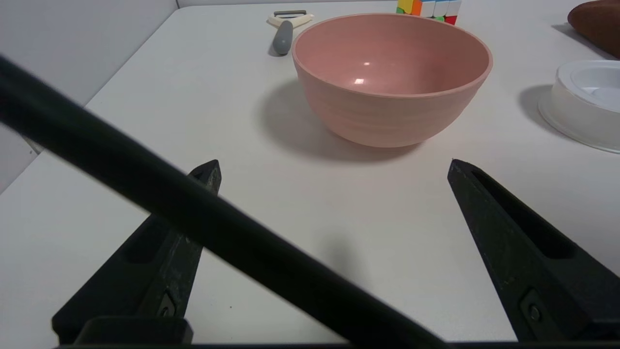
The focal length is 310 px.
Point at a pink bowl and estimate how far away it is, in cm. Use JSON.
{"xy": [392, 79], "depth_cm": 31.0}
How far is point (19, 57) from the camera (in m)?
0.264
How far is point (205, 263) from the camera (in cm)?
19.5
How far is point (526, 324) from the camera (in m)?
0.080
